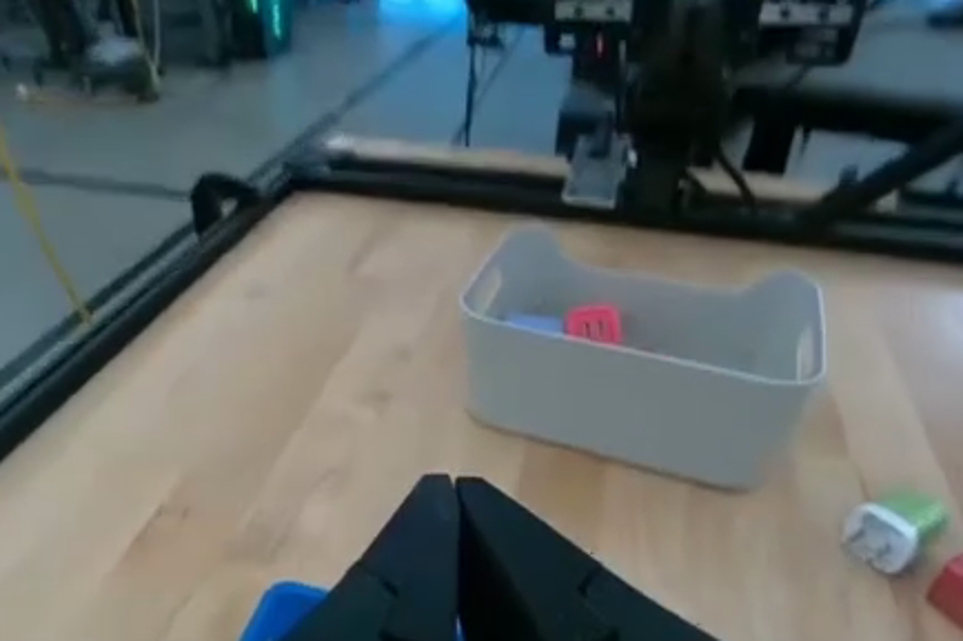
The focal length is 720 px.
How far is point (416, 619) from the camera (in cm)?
6.3
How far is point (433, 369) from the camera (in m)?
0.521
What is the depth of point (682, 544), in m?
0.386
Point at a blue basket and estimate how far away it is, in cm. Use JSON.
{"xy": [285, 602], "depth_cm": 29.6}
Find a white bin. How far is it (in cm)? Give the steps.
Pixel: (680, 400)
Edges: (464, 325), (813, 389)
Span in pixels = √((813 − 464)² + (389 − 325)²) = 355 px
Real span ≈ 18.4 cm
Distance = focal length × real span / span in pixels = 720 × 18.4 / 355 = 37.3 cm
